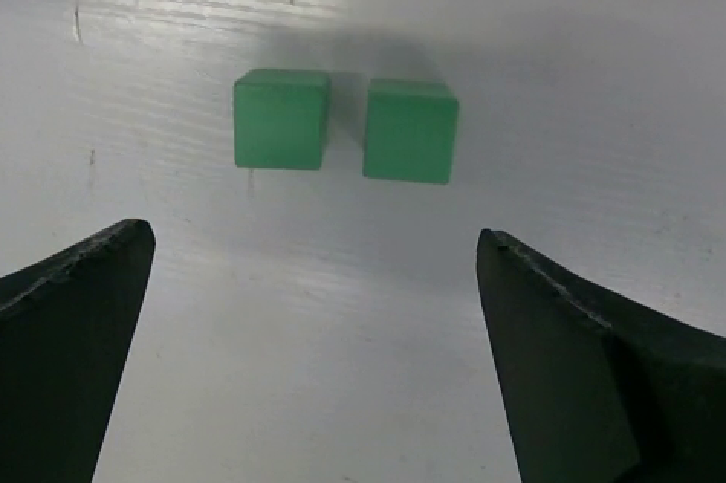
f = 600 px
Measured perpendicular to the gripper's pointing axis, is the G-marked green cube at (278, 104) more than 4 centimetres away? True or false?
Answer:
false
is the gripper left of the plain green cube at (411, 127)? True or false?
Answer:
true
Would a 4.1 centimetres advance along the gripper axis leave the fingertips short of the level of the G-marked green cube at (278, 104)? True or false?
Answer:
true
Does a 7 centimetres forward stroke of the gripper carry the fingertips past the plain green cube at (411, 127)? True or false?
Answer:
true
